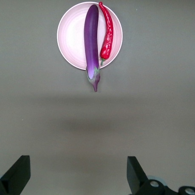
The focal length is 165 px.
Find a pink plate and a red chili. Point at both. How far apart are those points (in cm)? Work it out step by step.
Pink plate: pixel (71, 40), depth ~ 51.2 cm
Red chili: pixel (107, 33), depth ~ 48.3 cm
Gap in the image plane ~ 11.0 cm
Depth gap = 51.2 - 48.3 = 2.9 cm
Total distance = sqrt(gap in the image plane**2 + depth gap**2) = sqrt(11.0**2 + 2.9**2) = 11.4 cm
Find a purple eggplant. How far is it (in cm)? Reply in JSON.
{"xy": [91, 40], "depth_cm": 47.0}
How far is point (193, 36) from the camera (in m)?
0.507
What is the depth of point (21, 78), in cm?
53.9
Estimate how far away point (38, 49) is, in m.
0.522
